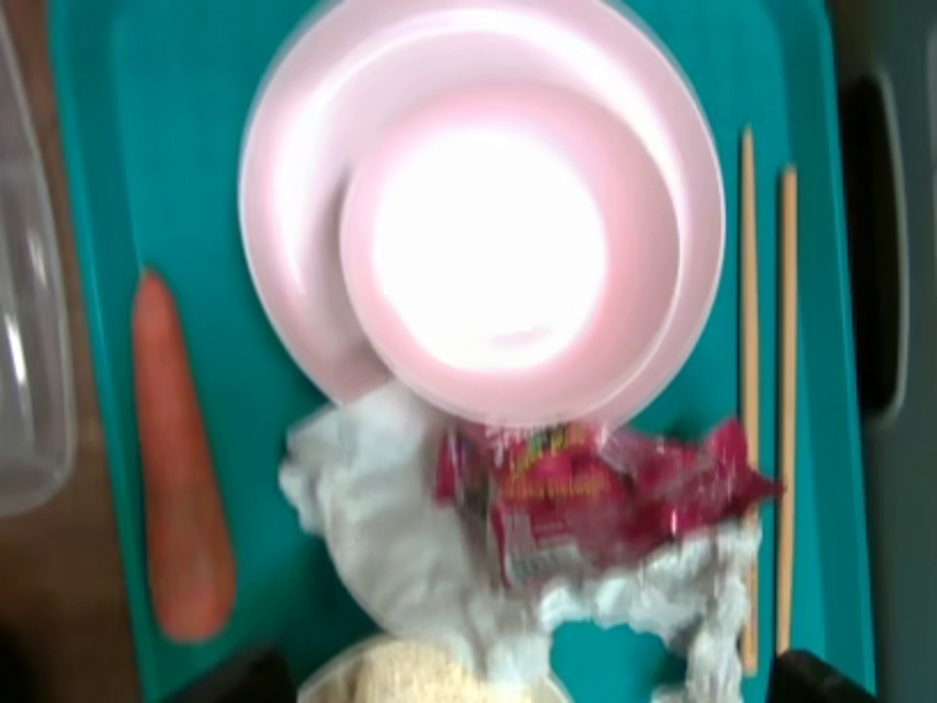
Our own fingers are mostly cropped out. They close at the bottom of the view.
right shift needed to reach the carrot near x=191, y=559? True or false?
False
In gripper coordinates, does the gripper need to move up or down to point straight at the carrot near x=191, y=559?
Down
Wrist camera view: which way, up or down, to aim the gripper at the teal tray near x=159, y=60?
Up
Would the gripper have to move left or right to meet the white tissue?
Left
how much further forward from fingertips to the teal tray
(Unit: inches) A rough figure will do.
9 inches
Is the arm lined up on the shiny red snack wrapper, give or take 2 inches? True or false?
False
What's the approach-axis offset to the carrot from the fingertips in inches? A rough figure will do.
5 inches
